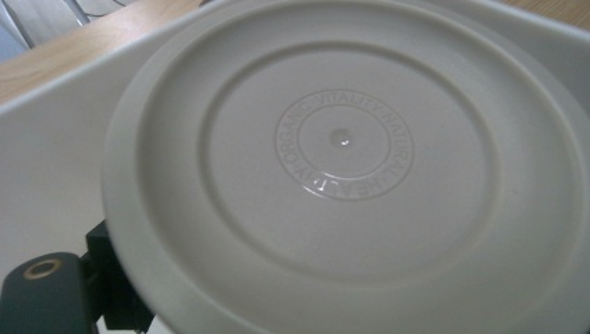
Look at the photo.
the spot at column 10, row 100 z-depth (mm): 250
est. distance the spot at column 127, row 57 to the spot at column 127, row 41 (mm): 27
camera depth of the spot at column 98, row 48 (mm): 277
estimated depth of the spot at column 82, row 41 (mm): 285
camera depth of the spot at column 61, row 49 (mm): 281
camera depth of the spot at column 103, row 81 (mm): 252
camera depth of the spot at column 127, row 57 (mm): 265
